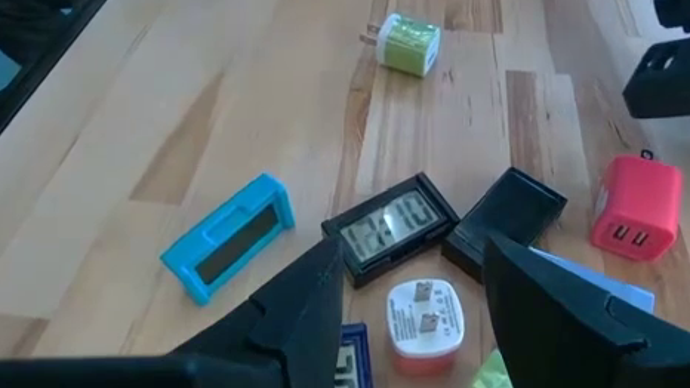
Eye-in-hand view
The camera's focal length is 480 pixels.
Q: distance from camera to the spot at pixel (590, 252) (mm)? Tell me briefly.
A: Depth: 242 mm.
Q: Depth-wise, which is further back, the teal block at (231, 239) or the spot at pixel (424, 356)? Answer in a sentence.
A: The teal block at (231, 239) sits farther back.
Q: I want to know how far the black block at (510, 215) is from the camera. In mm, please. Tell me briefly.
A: Looks like 241 mm.
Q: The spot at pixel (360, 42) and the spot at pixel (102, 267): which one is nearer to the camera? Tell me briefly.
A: The spot at pixel (102, 267), I think.
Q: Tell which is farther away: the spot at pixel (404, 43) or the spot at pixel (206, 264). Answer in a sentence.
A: That's the spot at pixel (404, 43).
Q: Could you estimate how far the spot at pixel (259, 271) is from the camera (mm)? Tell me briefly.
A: Somewhere near 250 mm.
